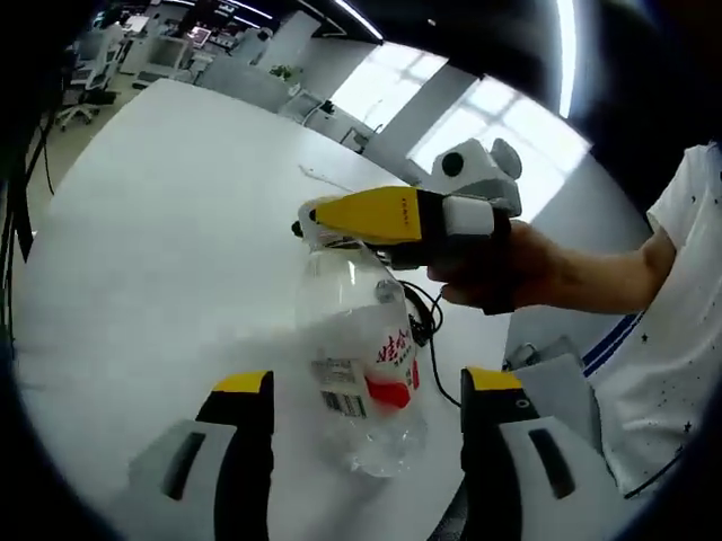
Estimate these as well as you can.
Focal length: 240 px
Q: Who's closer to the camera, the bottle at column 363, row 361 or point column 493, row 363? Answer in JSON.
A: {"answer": "bottle at column 363, row 361"}
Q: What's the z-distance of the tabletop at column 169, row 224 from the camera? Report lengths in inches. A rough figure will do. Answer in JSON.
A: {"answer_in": 6}
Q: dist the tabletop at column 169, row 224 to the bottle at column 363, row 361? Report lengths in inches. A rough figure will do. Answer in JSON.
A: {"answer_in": 8}
